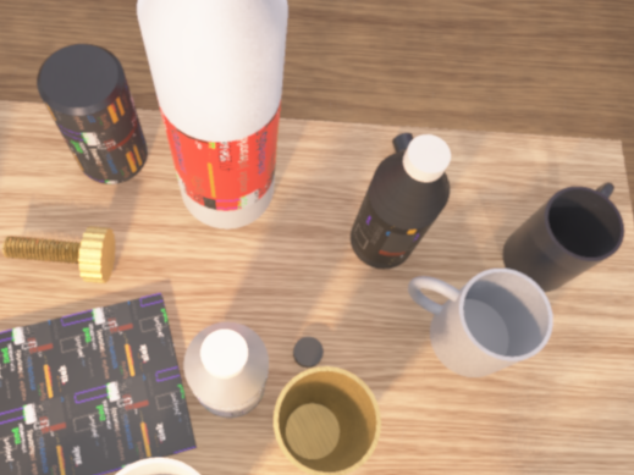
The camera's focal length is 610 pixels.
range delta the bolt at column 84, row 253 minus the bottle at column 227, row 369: 10.8 centimetres
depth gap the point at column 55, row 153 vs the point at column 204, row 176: 10.3 centimetres
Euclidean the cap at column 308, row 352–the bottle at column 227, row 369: 14.1 centimetres
